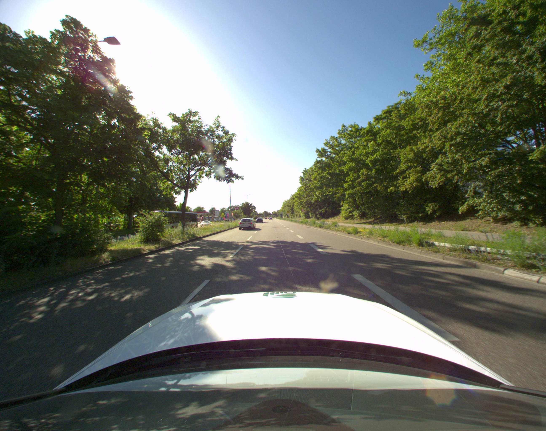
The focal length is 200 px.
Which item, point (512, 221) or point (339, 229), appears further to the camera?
point (339, 229)

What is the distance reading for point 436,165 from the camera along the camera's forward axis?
10.3 meters

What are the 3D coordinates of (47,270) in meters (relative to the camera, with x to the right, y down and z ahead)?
(-6.23, 1.49, 5.54)

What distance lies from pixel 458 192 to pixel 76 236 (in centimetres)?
2138

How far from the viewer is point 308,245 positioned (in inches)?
410

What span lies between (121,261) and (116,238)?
2222 mm

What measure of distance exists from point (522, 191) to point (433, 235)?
13.8ft

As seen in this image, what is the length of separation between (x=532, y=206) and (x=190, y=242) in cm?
1695

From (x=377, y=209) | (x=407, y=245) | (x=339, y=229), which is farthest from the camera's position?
(x=377, y=209)

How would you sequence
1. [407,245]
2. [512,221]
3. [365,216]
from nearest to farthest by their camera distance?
[407,245]
[512,221]
[365,216]

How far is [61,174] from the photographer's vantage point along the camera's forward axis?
6.42 metres

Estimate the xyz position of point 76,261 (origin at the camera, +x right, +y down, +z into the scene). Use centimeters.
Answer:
(-604, 142, 618)

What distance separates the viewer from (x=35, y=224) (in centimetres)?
528

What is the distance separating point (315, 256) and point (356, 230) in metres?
7.91

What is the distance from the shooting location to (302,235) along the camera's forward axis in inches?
642

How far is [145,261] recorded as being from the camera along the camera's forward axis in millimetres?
7459

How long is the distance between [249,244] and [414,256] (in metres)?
7.77

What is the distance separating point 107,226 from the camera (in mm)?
8559

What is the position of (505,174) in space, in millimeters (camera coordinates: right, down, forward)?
(10310, -1751, 9194)

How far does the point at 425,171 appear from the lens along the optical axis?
555 inches

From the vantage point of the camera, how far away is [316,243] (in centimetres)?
1126

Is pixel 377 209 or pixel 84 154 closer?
pixel 84 154
